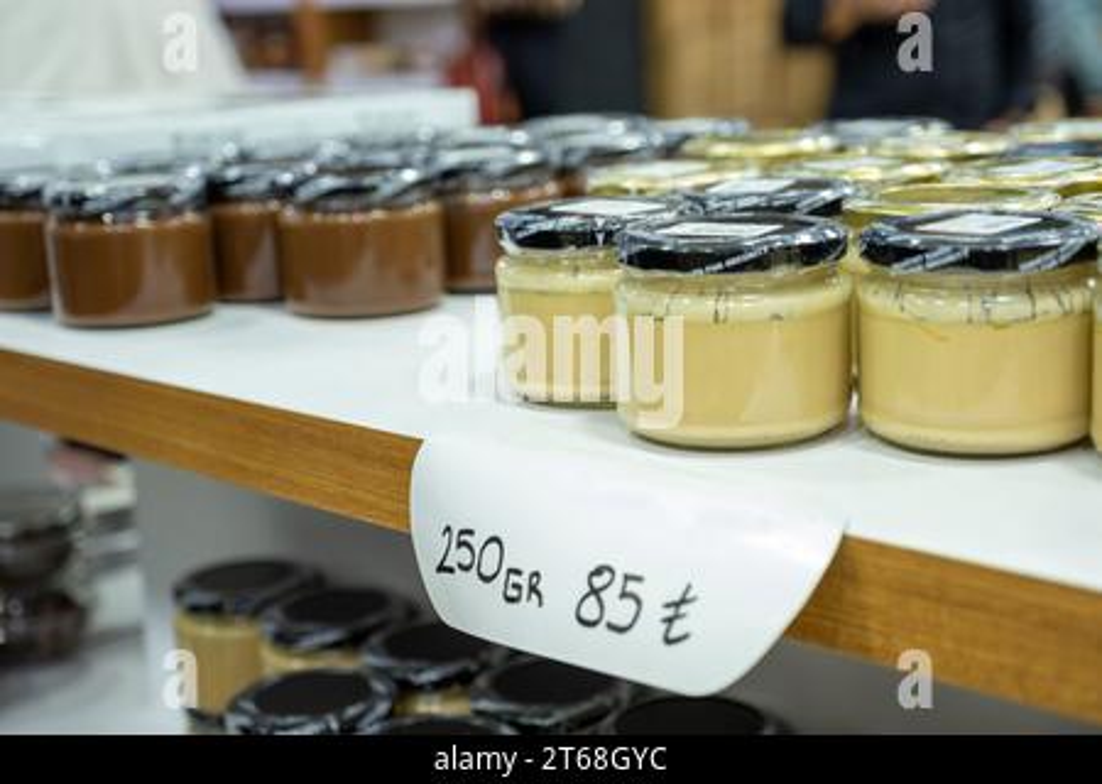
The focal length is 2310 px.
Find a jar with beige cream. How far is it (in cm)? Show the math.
Pixel: (564, 295)
Endpoints: (544, 400), (581, 199)
Size in the image = √((581 - 544)² + (400 - 199)²) = 204 px
True size ≈ 7.4 cm
Depth = focal length · true size / size in the image = 2310 · 7.4 / 204 = 83.8 cm
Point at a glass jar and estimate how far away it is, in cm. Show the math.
Pixel: (735, 329)
Endpoints: (704, 447), (765, 214)
Size in the image = √((765 - 704)² + (447 - 214)²) = 241 px
True size ≈ 8.0 cm
Depth = focal length · true size / size in the image = 2310 · 8.0 / 241 = 76.7 cm
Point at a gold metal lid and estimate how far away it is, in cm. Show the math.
Pixel: (944, 202)
Endpoints: (846, 207), (1059, 197)
Size in the image = √((1059 - 846)² + (207 - 197)²) = 213 px
True size ≈ 7.7 cm
Depth = focal length · true size / size in the image = 2310 · 7.7 / 213 = 83.5 cm
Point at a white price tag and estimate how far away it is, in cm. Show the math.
Pixel: (613, 562)
Endpoints: (412, 527), (809, 596)
Size in the image = √((809 - 412)² + (596 - 527)²) = 403 px
True size ≈ 12.7 cm
Depth = focal length · true size / size in the image = 2310 · 12.7 / 403 = 72.8 cm
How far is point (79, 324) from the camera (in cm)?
103.5
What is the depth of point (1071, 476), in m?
0.74
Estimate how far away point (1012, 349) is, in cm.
73.8
